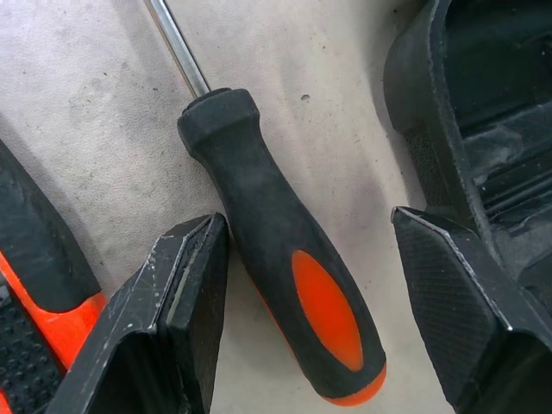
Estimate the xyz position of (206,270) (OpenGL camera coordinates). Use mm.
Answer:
(-14, -13, -70)

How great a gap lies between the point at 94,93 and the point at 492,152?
0.400 feet

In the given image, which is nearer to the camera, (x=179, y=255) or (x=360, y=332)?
(x=179, y=255)

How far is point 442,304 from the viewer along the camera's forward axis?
72 millimetres

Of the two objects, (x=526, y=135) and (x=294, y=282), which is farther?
(x=526, y=135)

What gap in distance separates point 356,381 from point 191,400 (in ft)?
0.153

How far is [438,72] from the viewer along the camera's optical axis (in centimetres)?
9.6

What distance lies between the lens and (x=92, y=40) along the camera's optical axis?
0.089 metres

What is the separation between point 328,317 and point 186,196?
5.2cm

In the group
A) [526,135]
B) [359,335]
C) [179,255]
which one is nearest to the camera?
[179,255]

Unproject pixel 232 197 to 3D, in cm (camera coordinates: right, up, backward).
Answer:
(-1.1, 0.3, -9.0)

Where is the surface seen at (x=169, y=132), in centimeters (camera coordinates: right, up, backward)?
(-3.0, 2.2, -9.7)

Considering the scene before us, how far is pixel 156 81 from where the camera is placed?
0.094 meters

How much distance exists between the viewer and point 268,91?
0.106m

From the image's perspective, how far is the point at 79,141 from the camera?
0.089 m

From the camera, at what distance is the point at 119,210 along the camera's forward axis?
9.3 cm

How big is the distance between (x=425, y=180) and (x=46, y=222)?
0.360ft

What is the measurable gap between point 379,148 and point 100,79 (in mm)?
89

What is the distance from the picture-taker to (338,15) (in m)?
0.111

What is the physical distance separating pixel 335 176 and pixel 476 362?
0.222 ft

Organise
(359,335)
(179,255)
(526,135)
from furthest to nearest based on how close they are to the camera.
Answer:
(526,135) > (359,335) > (179,255)

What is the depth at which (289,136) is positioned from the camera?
0.109 metres

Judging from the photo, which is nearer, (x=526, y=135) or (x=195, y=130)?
(x=195, y=130)
